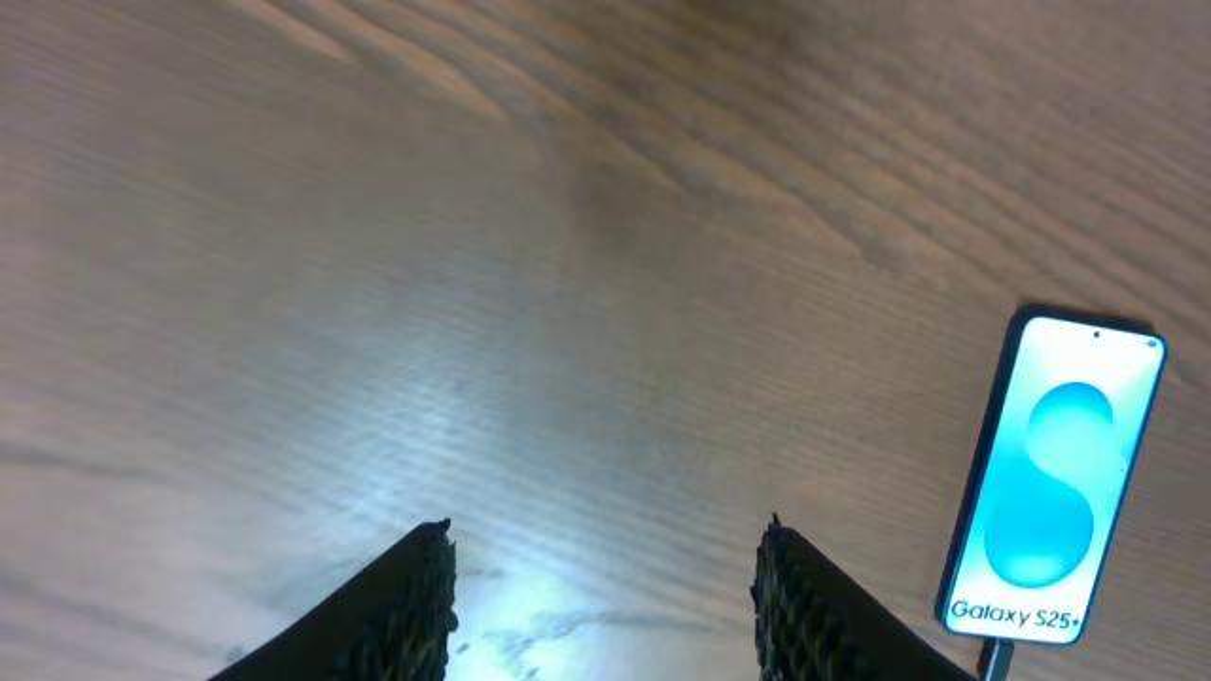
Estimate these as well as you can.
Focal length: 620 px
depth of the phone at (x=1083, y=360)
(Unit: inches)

About 10.9 inches.

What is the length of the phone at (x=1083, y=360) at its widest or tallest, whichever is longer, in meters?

About 0.159 meters.

